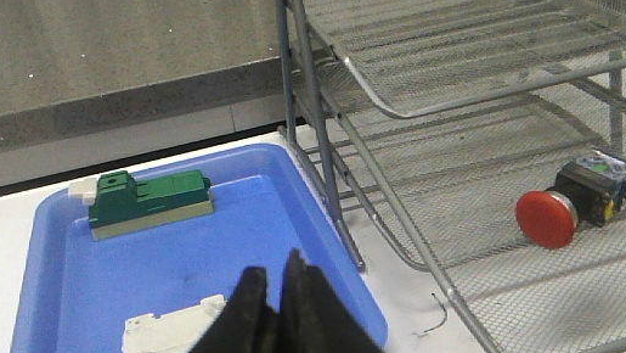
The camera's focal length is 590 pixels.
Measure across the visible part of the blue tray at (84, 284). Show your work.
True size ≈ 25.9 cm
Opposite edges: (13, 338), (333, 229)
Size in pixels = √((333 − 13)² + (338 − 229)²) = 338 px
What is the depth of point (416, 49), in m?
0.498
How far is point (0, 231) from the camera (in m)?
0.621
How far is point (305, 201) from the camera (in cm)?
54.3
